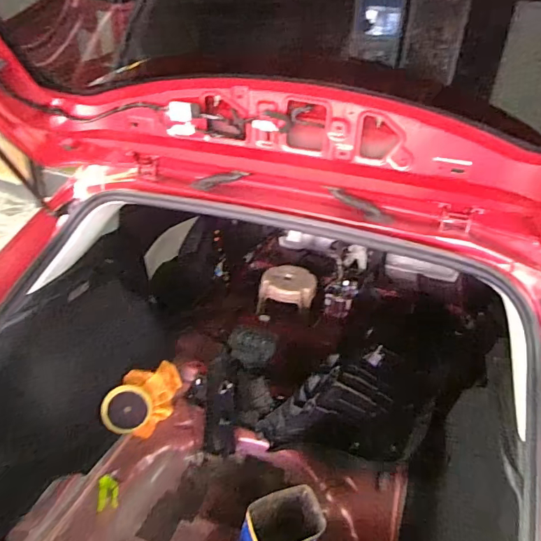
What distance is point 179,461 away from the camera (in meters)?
1.369

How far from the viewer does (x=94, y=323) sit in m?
1.312

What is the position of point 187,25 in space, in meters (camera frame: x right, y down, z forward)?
(-0.175, -0.518, 0.907)

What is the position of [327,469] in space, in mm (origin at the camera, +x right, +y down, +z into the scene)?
(177, 619, 1335)

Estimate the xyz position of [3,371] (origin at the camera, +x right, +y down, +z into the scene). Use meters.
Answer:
(-0.651, 0.246, 1.044)

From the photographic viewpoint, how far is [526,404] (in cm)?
75.3

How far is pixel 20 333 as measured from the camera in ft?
3.496

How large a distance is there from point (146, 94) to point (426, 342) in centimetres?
183.9

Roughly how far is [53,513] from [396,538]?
947mm

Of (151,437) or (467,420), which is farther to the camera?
(151,437)

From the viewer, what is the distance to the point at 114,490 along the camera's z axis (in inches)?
50.30

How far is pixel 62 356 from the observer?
1219 mm

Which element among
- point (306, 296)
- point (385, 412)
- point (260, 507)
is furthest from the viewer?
point (306, 296)

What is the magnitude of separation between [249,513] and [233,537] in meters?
0.302

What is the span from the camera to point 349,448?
4.350 feet

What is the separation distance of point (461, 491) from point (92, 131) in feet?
4.357

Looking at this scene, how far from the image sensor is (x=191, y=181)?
1.059 m

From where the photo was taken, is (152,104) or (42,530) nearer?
(152,104)

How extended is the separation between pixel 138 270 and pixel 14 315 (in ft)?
2.336

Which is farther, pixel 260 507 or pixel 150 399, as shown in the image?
pixel 150 399

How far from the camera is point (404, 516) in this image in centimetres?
119.6

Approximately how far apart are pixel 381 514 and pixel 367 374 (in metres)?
0.492

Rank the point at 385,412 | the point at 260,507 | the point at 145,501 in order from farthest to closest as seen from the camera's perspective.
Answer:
the point at 385,412 → the point at 145,501 → the point at 260,507
